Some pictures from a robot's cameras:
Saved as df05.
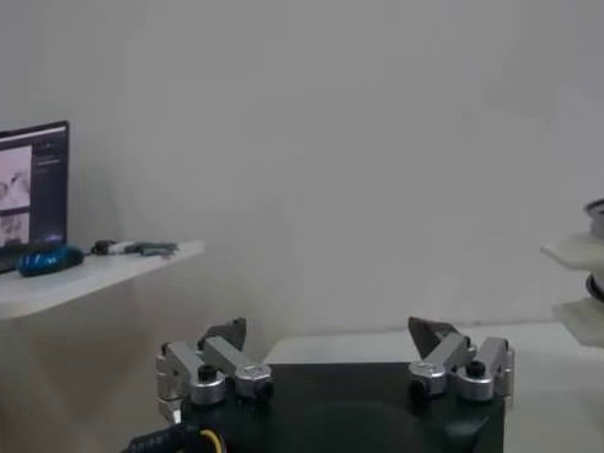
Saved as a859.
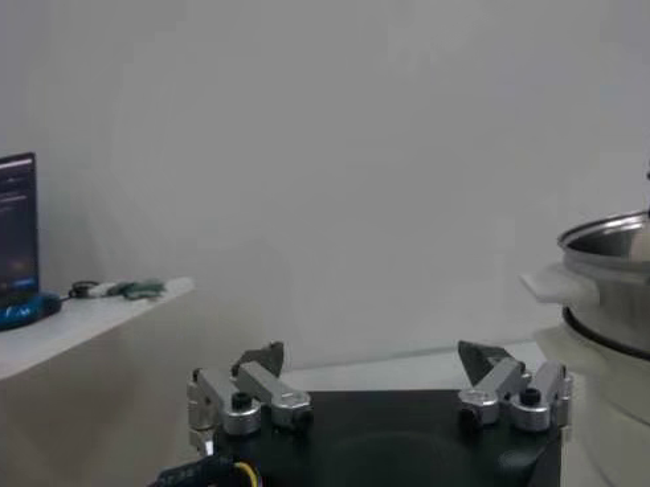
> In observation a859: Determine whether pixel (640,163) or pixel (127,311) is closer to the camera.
pixel (127,311)
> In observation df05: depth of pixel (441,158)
Its depth is about 68.6 cm.
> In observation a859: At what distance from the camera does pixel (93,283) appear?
73.1 cm from the camera.
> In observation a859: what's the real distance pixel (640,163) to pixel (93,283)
Best guess: 89.9 cm.
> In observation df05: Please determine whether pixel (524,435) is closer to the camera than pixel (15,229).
Yes
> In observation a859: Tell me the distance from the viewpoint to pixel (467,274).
About 73.5 cm.
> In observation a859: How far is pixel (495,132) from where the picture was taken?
69.9 cm from the camera.
